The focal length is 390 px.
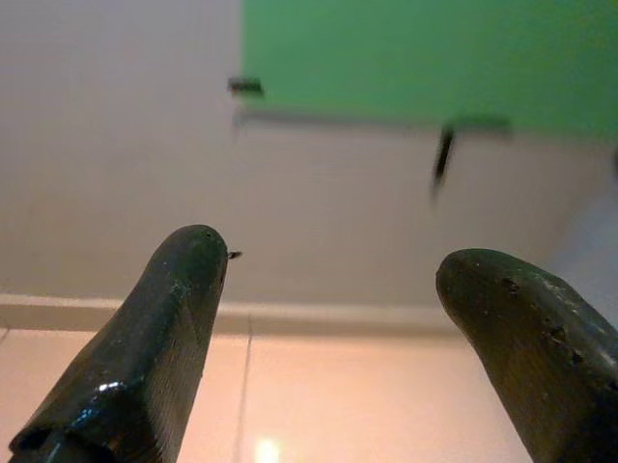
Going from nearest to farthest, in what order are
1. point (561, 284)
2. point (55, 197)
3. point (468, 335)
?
point (561, 284) < point (468, 335) < point (55, 197)

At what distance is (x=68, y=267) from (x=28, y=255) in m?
0.076

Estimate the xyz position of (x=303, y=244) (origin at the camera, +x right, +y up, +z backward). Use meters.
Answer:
(-0.007, -0.033, -0.756)

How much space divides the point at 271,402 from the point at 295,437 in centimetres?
7.9

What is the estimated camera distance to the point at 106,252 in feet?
2.543

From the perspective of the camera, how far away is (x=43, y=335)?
84.3 centimetres

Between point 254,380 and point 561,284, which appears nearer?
point 561,284

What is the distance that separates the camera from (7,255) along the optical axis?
779 millimetres

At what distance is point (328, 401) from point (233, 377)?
20.2 cm

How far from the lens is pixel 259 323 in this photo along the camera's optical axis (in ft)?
2.883

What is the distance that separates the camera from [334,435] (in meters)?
0.733

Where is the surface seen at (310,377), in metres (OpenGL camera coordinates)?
(0.006, -0.313, -0.803)

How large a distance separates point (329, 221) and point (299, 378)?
0.339 metres

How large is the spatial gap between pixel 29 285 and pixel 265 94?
685mm

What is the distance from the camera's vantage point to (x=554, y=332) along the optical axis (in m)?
0.064

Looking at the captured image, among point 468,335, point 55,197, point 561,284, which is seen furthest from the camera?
point 55,197

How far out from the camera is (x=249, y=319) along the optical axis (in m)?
0.873

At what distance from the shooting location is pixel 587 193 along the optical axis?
83.6 centimetres

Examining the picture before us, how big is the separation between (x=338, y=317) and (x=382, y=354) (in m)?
0.124

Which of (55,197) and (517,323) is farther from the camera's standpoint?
(55,197)

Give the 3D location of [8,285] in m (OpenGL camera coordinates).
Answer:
(-0.643, -0.124, -0.826)

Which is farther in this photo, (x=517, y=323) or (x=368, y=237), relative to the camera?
(x=368, y=237)

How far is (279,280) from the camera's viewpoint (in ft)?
2.693
